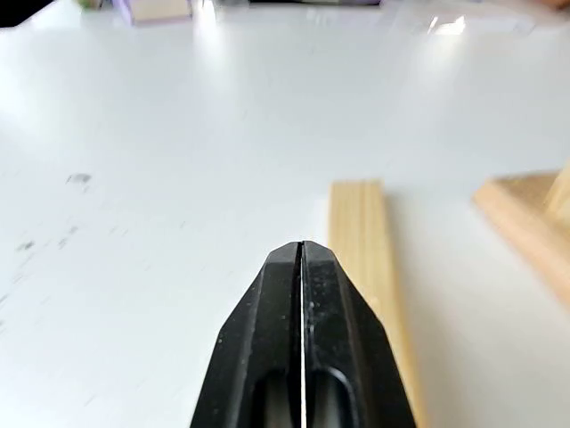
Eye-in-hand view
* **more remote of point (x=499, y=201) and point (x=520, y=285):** point (x=499, y=201)
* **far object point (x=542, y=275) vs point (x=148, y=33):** point (x=148, y=33)
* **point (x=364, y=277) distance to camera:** 5.3 inches
